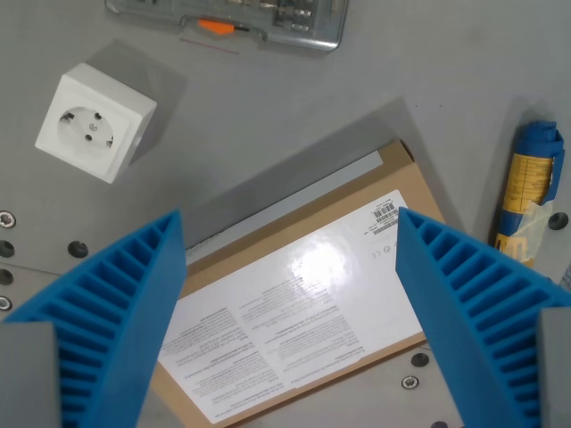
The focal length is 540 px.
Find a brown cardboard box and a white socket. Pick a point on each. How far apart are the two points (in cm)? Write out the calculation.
Brown cardboard box: pixel (399, 173), depth ≈ 39.8 cm
White socket: pixel (98, 118), depth ≈ 41.1 cm
Gap across the image ≈ 22.9 cm
Depth gap = 41.1 - 39.8 = 1.3 cm
Distance = √(gap across the image² + depth gap²) = √(22.9² + 1.3²) = 22.9 cm
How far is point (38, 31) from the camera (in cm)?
41.1
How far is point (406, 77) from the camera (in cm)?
42.7
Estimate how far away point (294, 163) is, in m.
0.459
